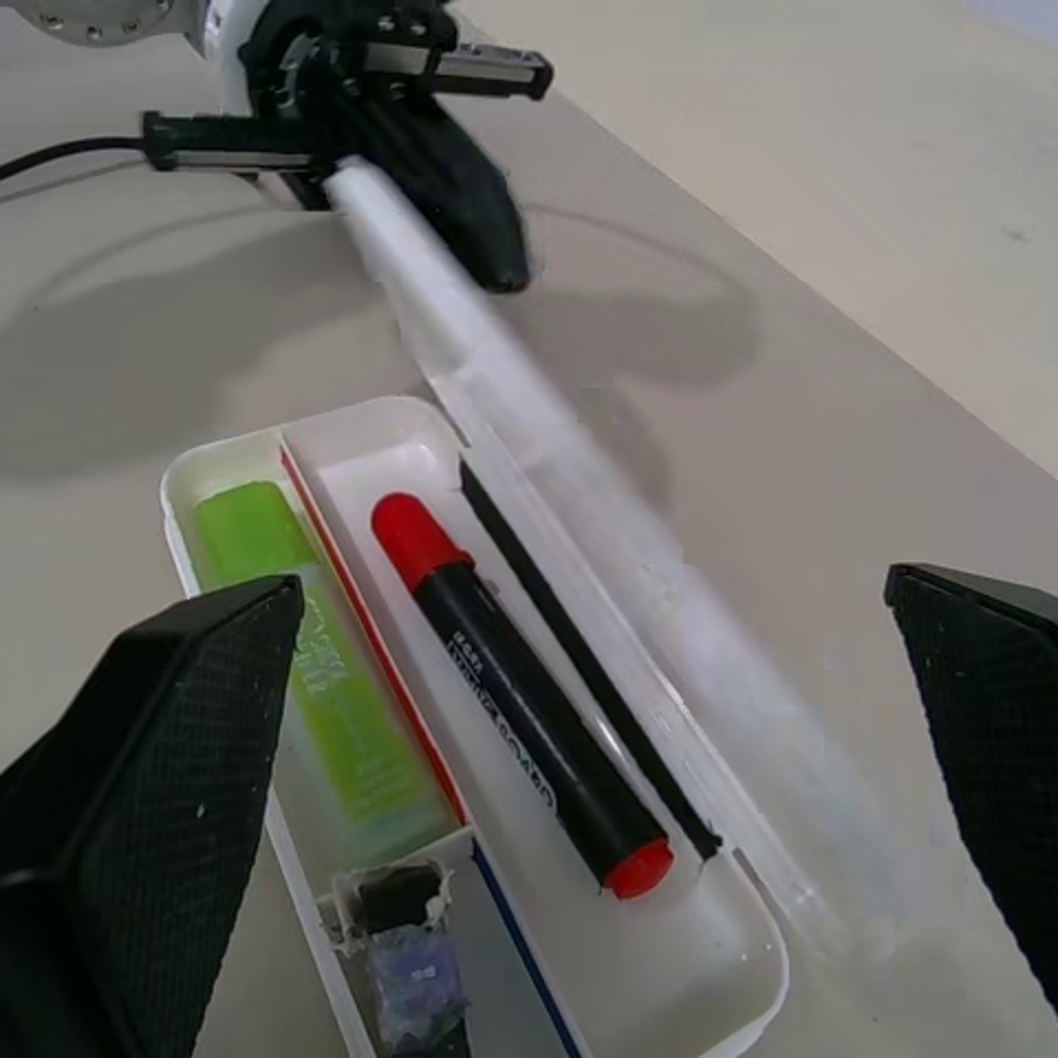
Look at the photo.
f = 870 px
length estimate for the red marker (m)	0.126
depth reading for the red marker (m)	0.211
required jaw opening for the red marker (m)	0.017
